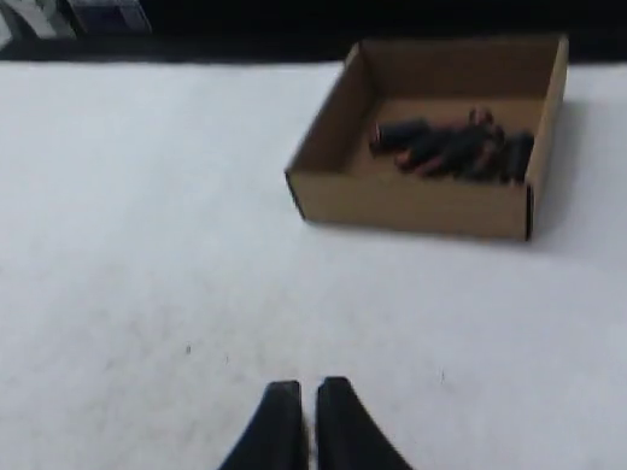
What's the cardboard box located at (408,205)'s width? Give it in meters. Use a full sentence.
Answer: Width-wise, the cardboard box located at (408,205) comes in at 0.154 m.
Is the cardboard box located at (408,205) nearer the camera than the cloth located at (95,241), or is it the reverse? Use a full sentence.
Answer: Weighing the cardboard box located at (408,205) against the cloth located at (95,241) for camera distance, the nearer is the cardboard box.
